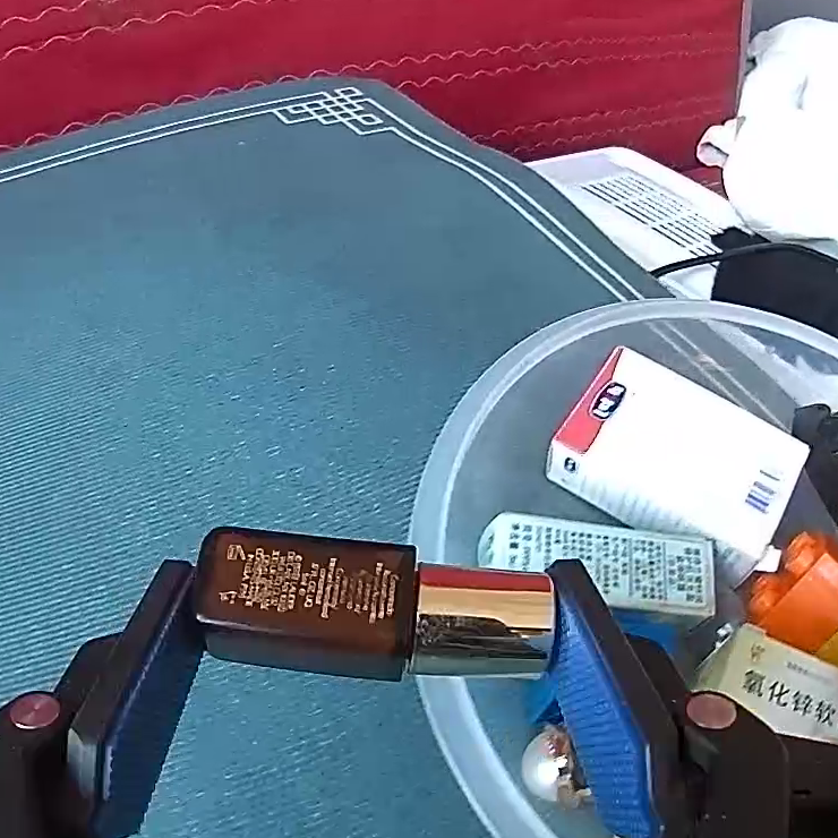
### Which direction, right or left, would a robot push the small dark bottle at (342,607) to get it to the shiny metal cap at (480,622)?
a) right
b) left
a

### Looking at the gripper camera image, is the small dark bottle at (342,607) narrower than 1 cm?
a) Yes
b) No
b

